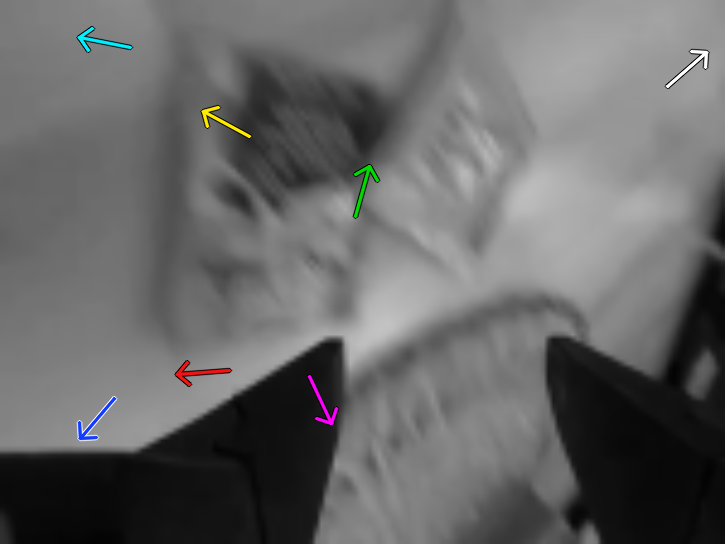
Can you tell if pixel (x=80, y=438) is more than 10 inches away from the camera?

no

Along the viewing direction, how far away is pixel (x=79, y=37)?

approx. 3.5 inches

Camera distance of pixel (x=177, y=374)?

approx. 5.3 inches

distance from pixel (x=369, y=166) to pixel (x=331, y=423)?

approx. 3.0 inches

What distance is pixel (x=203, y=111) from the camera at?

approx. 4.2 inches

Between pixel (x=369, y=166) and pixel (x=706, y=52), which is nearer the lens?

pixel (x=369, y=166)

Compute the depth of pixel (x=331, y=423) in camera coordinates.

approx. 3.7 inches

